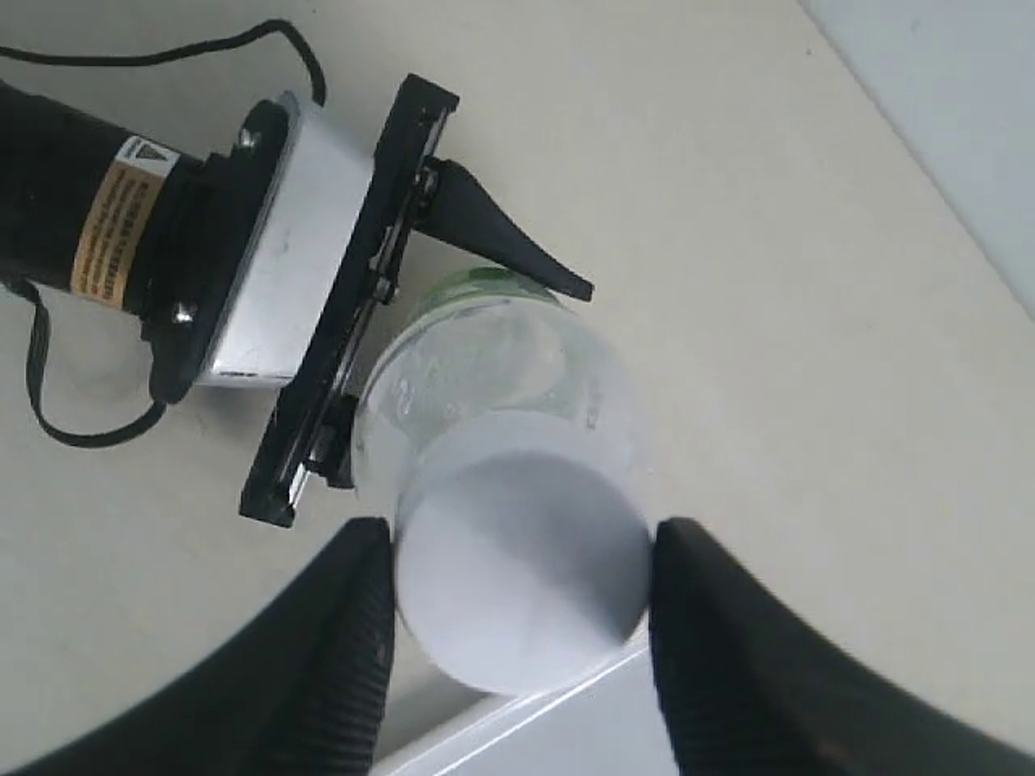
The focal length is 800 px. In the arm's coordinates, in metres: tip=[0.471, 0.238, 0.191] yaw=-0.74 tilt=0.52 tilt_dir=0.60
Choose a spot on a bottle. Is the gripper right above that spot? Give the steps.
Bottle: pixel (497, 445)
Going straight down, the gripper lands at: (439, 511)
Offset right in the picture ~ -0.006 m, ignoring height (the point only appears right of the landing spot because of the viewpoint)
Offset up in the picture ~ 0.020 m
Picture right, in the arm's axes = (cos(yaw), sin(yaw)) = (cos(-0.74), sin(-0.74)) = (0.738, -0.674)
Picture up, in the arm's axes = (-sin(yaw), cos(yaw)) = (0.674, 0.738)
Move = offset right * picture right + offset up * picture up = -0.006 * (0.738, -0.674) + 0.020 * (0.674, 0.738) = (0.009, 0.019) m
Target = tip + move = (0.471, 0.238) + (0.009, 0.019) = (0.480, 0.257) m
Length of the move = sqrt(0.009**2 + 0.019**2) = 0.021 m
Lined up (within 0.02 m)? 0.021 >= 0.02, so no
